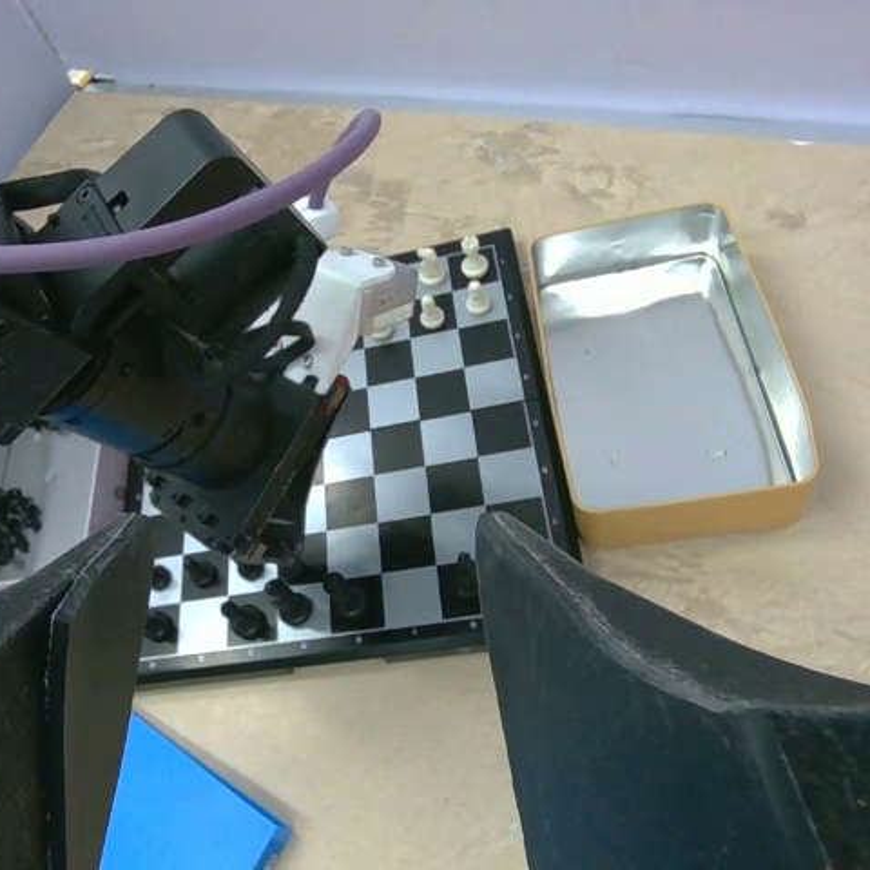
> For alignment with the black pawn @ x=292, y=606, would you move the gripper left or right?
Left
> Q: lateral offset of the board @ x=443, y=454 from the end effector's fingertips. Report lengths in inches.
Right 2.9 inches
> how much do we shift the wrist sideways to center the fingers on the shiny metal tray @ x=671, y=381
Report lengths in inches.
Right 8.2 inches
> How far to go forward till I'm level with the black pawn @ x=292, y=606 (inches)?
5.0 inches
> How far forward is the shiny metal tray @ x=671, y=381, measured from the fingertips along where the gripper points (inches)?
9.4 inches
